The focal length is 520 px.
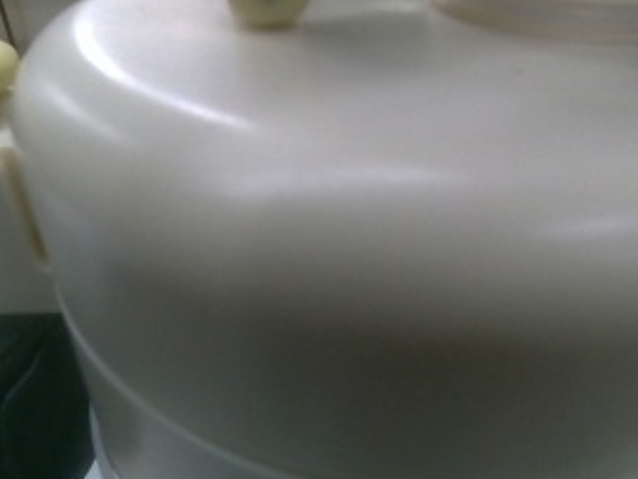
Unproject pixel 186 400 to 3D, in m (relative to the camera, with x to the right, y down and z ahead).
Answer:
(-0.014, 0.017, 0.053)

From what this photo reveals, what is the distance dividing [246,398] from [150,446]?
0.020 m

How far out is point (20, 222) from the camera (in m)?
0.061

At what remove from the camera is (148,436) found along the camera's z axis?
61 mm

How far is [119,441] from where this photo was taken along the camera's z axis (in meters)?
0.067

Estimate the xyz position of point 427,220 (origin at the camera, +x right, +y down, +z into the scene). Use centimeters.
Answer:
(0.9, -0.2, 4.4)

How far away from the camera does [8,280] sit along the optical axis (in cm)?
6.6

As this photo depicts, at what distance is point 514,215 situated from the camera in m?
0.044

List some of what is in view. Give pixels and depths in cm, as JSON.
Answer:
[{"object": "white plastic kettle", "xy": [427, 253], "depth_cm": 4.3}]

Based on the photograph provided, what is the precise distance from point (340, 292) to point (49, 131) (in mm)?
35

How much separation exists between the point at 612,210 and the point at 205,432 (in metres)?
0.045

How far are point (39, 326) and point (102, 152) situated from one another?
0.033 m

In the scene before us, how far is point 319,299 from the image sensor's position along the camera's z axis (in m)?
0.043

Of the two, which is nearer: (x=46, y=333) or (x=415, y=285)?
(x=415, y=285)

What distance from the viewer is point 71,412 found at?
0.073 meters

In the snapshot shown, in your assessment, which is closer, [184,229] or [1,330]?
[184,229]

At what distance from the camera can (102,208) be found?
0.159ft
